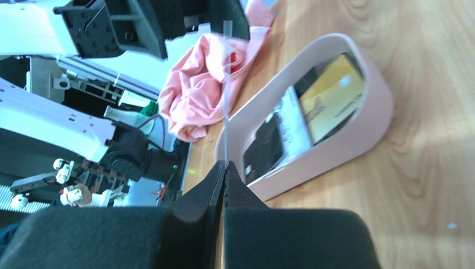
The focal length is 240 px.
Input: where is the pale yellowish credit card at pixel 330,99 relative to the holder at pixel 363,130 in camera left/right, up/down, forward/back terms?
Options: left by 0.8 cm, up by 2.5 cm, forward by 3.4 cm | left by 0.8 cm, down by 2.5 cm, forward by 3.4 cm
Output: left by 0.8 cm, up by 2.5 cm, forward by 3.4 cm
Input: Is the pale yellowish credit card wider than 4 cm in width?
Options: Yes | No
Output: Yes
